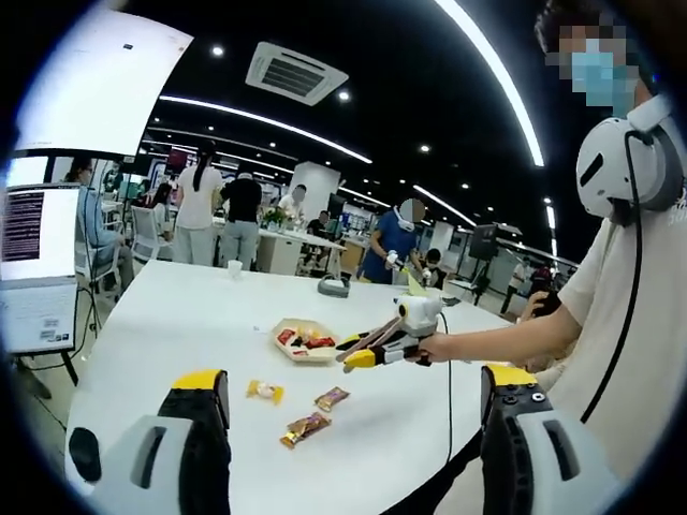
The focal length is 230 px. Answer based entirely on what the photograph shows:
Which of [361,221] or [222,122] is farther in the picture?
[361,221]

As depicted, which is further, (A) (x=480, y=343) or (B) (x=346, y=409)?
(B) (x=346, y=409)

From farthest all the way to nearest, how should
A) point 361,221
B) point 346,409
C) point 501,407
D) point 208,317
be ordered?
point 361,221 > point 208,317 > point 346,409 > point 501,407

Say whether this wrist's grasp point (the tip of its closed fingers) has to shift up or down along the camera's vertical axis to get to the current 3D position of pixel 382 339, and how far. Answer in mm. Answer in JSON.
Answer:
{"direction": "down", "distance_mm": 81}

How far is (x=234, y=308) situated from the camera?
0.712 metres

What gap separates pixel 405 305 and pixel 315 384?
0.955ft

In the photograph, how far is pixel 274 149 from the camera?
541.9cm

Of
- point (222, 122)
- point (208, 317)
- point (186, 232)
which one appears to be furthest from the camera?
point (222, 122)

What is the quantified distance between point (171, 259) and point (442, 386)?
240.0 cm

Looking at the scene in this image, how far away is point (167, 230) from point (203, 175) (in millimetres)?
744

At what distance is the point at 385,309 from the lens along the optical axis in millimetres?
1175

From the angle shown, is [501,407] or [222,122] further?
[222,122]

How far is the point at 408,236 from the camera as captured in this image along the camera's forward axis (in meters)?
1.933

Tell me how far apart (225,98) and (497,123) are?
4.024 m

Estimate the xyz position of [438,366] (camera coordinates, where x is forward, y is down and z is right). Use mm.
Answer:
(696, 355, 308)

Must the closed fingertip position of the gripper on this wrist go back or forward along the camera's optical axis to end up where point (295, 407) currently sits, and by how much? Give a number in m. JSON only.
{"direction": "forward", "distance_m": 0.265}

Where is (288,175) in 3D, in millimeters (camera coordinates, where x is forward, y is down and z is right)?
(6005, -2563, -1787)

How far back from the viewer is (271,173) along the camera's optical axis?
5.853 metres

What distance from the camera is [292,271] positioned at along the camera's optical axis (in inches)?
124.53

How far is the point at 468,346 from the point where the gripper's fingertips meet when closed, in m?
0.358

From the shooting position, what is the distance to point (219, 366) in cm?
42.0

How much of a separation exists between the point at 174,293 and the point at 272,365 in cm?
48.1

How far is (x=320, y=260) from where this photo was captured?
16.336 ft

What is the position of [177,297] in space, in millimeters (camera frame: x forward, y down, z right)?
(619, 115, -603)

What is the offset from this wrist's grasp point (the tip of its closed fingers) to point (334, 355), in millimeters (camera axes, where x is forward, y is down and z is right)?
(495, 212, -44)

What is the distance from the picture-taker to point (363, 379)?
547 mm

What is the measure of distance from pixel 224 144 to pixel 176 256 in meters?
5.235
